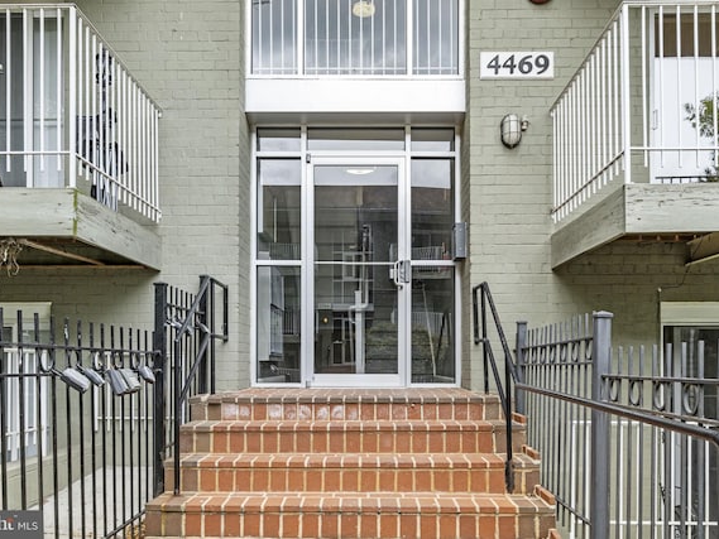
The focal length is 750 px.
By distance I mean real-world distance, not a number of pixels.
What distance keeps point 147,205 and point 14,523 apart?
328 centimetres

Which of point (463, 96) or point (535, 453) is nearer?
point (535, 453)

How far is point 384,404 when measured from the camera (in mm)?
5156

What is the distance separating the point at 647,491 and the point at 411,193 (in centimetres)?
303

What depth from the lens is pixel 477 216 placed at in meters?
6.00

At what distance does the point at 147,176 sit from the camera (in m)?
5.74

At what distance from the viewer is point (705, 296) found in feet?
19.3

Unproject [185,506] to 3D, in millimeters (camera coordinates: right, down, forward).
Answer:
(-939, 1279, 4044)

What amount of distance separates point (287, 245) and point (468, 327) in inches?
67.6

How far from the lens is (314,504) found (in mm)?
4094

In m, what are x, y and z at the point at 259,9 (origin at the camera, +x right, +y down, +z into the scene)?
(-0.86, -2.24, 6.45)

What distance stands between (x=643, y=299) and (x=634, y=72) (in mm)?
1794

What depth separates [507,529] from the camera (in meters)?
4.03

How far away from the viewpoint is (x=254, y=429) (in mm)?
4786

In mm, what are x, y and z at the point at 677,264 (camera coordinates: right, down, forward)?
(2495, -40, 5881)

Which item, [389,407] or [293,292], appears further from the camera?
[293,292]

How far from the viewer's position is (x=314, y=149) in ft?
21.6

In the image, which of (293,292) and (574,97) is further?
(293,292)

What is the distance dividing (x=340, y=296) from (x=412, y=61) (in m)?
2.10

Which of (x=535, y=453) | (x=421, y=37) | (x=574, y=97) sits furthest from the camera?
(x=421, y=37)

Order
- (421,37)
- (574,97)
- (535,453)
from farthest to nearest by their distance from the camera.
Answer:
(421,37) > (574,97) > (535,453)

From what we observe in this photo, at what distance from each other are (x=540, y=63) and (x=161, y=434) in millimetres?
4068

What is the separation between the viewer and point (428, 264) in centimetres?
651
